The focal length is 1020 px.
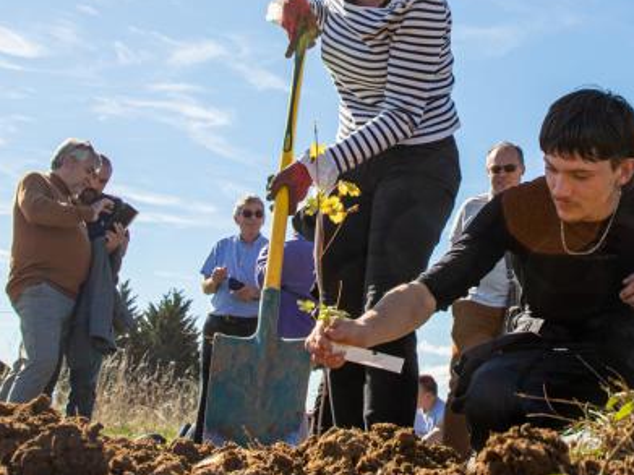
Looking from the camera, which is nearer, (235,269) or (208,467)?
(208,467)

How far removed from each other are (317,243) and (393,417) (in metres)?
0.71

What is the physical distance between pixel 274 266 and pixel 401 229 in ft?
2.37

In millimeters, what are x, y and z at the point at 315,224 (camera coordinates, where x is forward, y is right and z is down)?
(3959, -6, -51)

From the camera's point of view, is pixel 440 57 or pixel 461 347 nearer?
pixel 440 57

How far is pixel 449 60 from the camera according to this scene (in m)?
3.75

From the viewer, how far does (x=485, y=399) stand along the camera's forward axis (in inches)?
119

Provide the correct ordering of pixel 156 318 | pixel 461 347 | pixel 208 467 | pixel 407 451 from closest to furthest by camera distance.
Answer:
pixel 208 467
pixel 407 451
pixel 461 347
pixel 156 318

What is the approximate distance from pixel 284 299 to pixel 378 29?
2575 millimetres

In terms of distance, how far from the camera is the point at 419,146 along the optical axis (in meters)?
3.63

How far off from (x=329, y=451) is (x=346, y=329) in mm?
519

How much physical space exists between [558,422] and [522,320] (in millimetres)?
460

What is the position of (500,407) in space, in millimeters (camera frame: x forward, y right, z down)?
(2967, 524, 487)

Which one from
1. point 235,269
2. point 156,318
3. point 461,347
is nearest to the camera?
point 461,347

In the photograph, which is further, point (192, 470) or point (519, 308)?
point (519, 308)

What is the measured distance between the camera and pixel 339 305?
3.75 metres

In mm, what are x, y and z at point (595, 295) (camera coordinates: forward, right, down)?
(3143, 847, 177)

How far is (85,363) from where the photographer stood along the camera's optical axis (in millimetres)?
6115

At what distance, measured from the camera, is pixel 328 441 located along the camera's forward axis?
8.44 ft

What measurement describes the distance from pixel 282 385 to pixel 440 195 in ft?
2.96

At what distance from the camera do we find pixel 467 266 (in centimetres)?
316

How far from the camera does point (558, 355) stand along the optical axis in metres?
3.06

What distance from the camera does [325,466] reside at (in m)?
2.44
